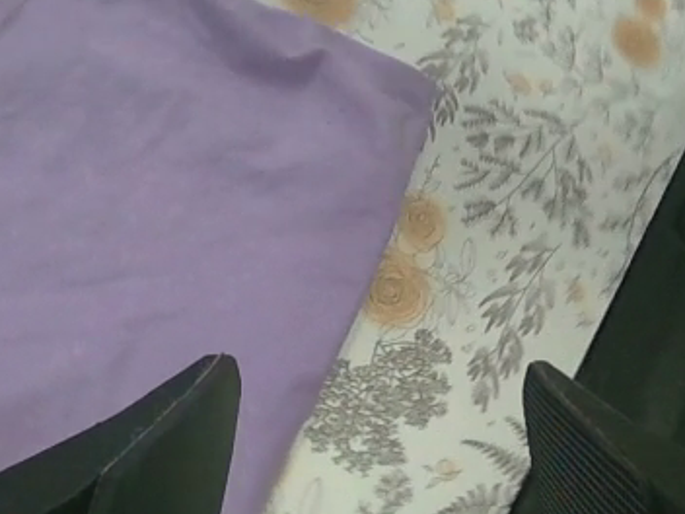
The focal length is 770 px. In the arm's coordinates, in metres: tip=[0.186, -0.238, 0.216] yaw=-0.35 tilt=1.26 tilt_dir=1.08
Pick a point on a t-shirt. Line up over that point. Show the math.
T-shirt: pixel (28, 178)
Spot straight below the gripper: (191, 475)
Gap right in the picture ~ -0.081 m
Gap up in the picture ~ 0.124 m
Picture right, in the arm's axes = (cos(yaw), sin(yaw)) = (cos(-0.35), sin(-0.35)) = (0.939, -0.343)
Picture up, in the arm's axes = (-sin(yaw), cos(yaw)) = (0.343, 0.939)
Move = gap right * picture right + gap up * picture up = -0.081 * (0.939, -0.343) + 0.124 * (0.343, 0.939) = (-0.034, 0.144) m
New position = tip + move = (0.186, -0.238) + (-0.034, 0.144) = (0.152, -0.094) m
Length of the move = sqrt((-0.034)**2 + 0.144**2) = 0.148 m
Lined up before moving (within 0.02 m)? 0.148 >= 0.02, so no
